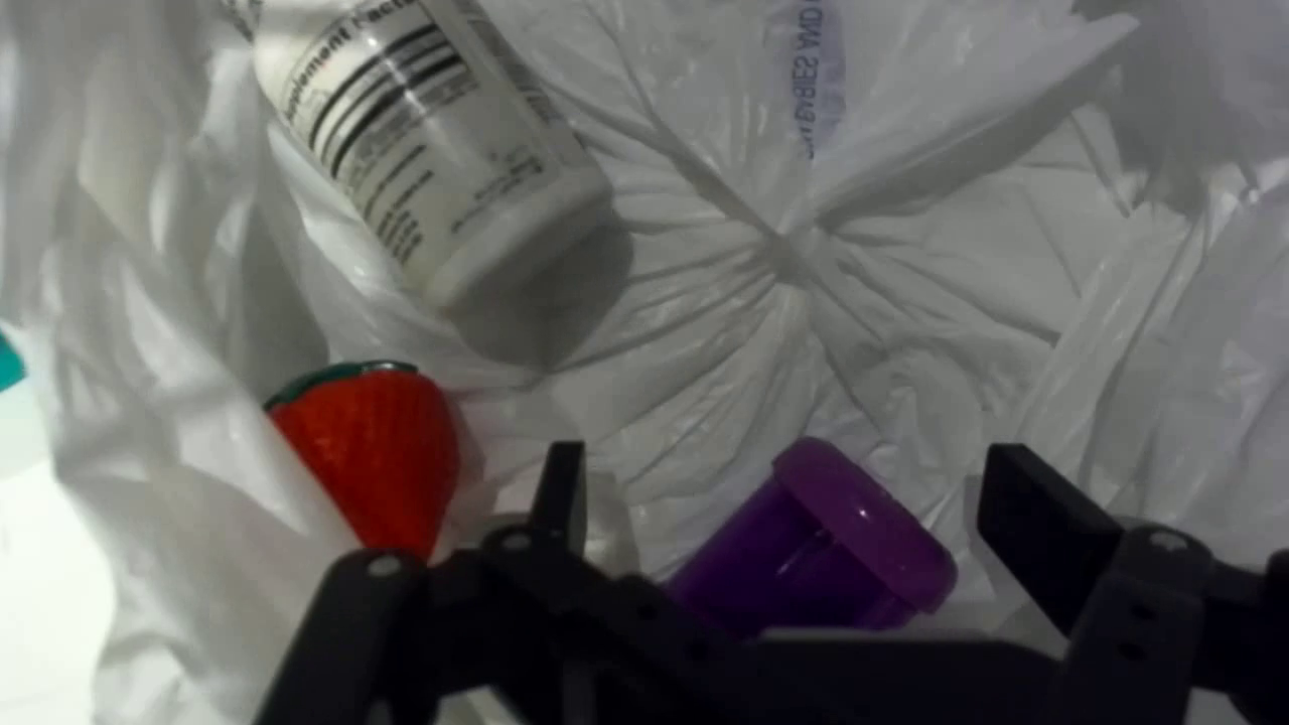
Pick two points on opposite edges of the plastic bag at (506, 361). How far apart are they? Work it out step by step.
Actual size ≈ 19.5 cm
Opposite edges: (27, 361), (1046, 361)
Size in the image = 1046 − 27 = 1019 px
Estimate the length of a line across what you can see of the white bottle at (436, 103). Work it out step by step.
Actual size ≈ 4.2 cm
Opposite edges: (334, 181), (510, 48)
Size in the image = √((510 − 334)² + (181 − 48)²) = 221 px
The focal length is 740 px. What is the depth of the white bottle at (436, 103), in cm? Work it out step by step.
Distance = focal length × actual size ÷ size in the image = 740 × 4.2 ÷ 221 = 14.1 cm
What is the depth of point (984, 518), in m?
0.158
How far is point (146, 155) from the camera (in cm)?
12.8
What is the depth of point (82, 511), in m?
0.110
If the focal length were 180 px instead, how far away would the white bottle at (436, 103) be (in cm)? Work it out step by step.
Distance = focal length × actual size ÷ size in the image = 180 × 4.2 ÷ 221 = 3.4 cm
